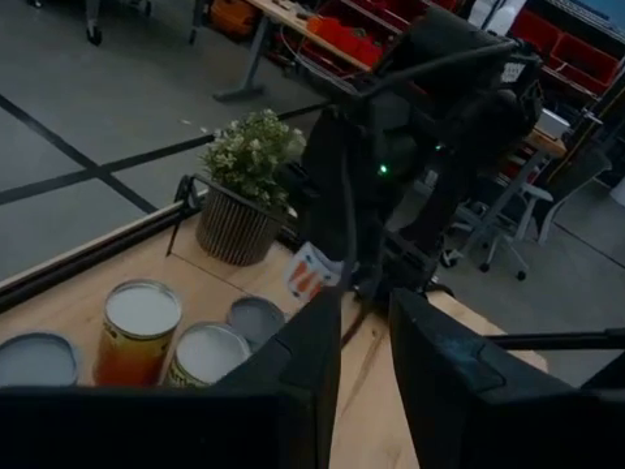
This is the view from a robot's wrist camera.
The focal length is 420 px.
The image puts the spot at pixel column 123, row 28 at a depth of 3.94 meters.
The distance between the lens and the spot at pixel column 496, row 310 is 2.54 meters.
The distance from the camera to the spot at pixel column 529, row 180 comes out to 2.99 meters.
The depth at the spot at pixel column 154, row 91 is 3.18 meters.
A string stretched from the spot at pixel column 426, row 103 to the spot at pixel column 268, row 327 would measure 0.28 meters.
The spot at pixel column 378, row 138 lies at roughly 0.29 meters from the camera.
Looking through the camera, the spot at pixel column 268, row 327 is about 0.46 meters away.
